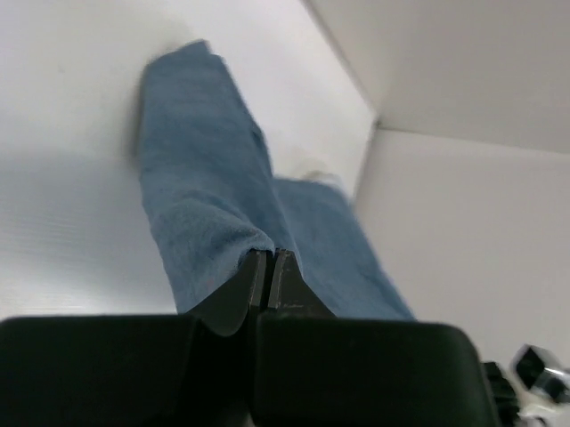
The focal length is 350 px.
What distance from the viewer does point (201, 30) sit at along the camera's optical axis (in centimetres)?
44.3

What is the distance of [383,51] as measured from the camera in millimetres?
672

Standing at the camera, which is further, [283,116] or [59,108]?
[283,116]

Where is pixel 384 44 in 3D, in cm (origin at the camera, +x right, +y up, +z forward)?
(18.6, 32.3, 64.9)

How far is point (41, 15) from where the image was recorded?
11.86 inches

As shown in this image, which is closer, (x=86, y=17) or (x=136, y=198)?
(x=86, y=17)

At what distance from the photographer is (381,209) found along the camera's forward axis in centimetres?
101.1

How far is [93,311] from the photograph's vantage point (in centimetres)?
40.3

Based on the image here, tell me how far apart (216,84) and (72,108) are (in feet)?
0.48

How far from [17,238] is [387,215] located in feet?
2.84

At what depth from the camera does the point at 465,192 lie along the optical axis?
911 mm

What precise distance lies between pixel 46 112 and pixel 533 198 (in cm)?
96.7

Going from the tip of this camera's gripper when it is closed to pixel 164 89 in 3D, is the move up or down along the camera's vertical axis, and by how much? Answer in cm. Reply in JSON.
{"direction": "up", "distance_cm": 15.2}

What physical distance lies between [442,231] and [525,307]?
252 mm

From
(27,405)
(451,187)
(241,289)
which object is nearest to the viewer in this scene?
(27,405)

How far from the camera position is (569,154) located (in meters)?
0.81

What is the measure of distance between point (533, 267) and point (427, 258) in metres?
0.23

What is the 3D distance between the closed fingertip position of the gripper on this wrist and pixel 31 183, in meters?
0.29

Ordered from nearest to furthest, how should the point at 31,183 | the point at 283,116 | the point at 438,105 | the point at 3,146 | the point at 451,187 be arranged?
the point at 3,146
the point at 31,183
the point at 283,116
the point at 438,105
the point at 451,187

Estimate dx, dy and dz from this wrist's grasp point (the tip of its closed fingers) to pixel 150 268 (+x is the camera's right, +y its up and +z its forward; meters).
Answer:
(-0.171, -0.051, 0.308)

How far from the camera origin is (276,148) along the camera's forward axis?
0.64 m

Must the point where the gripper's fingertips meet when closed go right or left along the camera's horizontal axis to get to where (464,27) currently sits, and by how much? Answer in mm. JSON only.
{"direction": "right", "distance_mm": 284}

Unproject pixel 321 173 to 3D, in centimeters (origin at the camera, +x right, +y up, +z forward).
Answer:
(8.5, 9.9, 80.8)

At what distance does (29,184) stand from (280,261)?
0.31 meters

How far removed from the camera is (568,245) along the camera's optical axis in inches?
30.73

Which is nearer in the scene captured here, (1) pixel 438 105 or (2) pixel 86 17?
(2) pixel 86 17

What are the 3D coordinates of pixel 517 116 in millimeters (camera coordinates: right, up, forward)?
(490, 211, 731)
